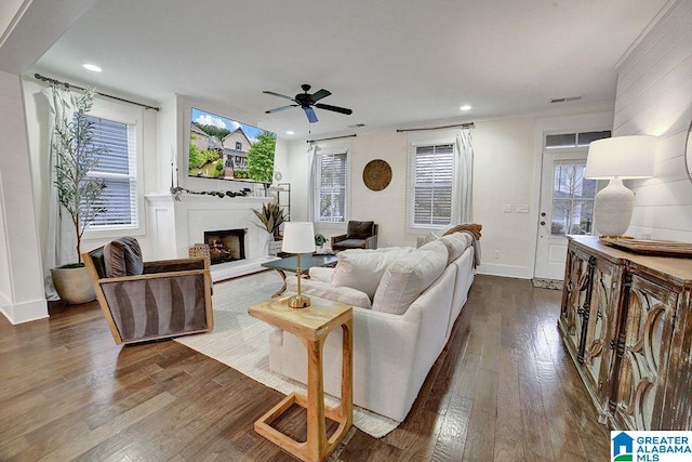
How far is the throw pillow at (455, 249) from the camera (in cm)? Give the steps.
Opposite edges: (447, 249), (472, 238)
Actual span ≈ 24.2 cm
Apparent span = √((472 − 447)² + (249 − 238)²) = 27 px
Focal length ≈ 290 px
Distance = focal length × actual span ÷ apparent span = 290 × 24.2 ÷ 27 = 259.9 cm
